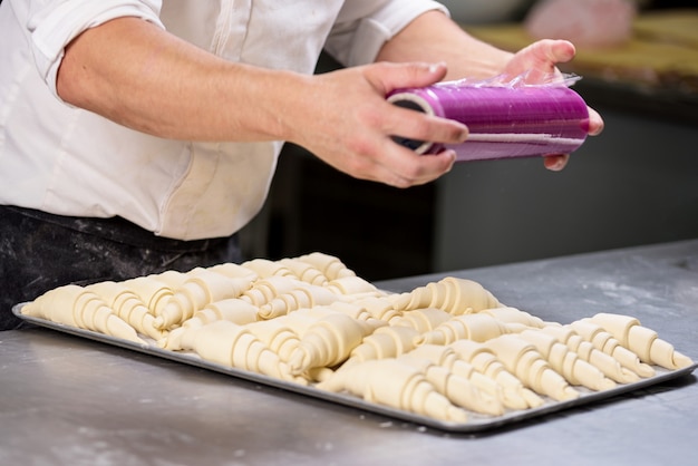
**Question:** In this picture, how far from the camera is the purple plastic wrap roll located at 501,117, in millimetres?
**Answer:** roughly 1868 mm

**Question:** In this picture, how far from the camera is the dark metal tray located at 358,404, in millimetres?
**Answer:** roughly 1703 mm

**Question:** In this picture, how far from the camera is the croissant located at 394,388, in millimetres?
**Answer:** roughly 1691 mm

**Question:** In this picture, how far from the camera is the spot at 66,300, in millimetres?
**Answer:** roughly 1956 mm

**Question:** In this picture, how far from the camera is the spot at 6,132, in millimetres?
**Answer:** roughly 2222 mm

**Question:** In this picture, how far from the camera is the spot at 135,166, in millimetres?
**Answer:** roughly 2189 mm

